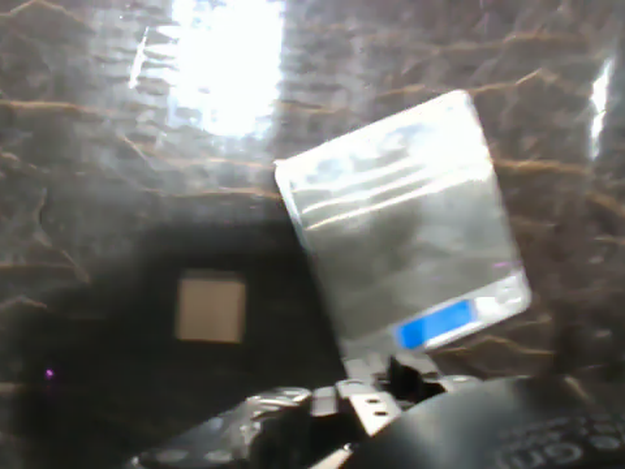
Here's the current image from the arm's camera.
Query: Depth to the spot at (427, 295), please.
Result: ~38.7 cm
Query: Between the spot at (220, 267) and the spot at (285, 345), how far is it?
Result: ~6.6 cm
Query: how far away is the spot at (123, 315) from the camera in this shot
Result: ~36.5 cm
Query: For this image, determine the depth of the spot at (541, 167).
Result: ~39.1 cm
Query: How far from the camera would you say the spot at (220, 267) is?
Result: ~36.9 cm
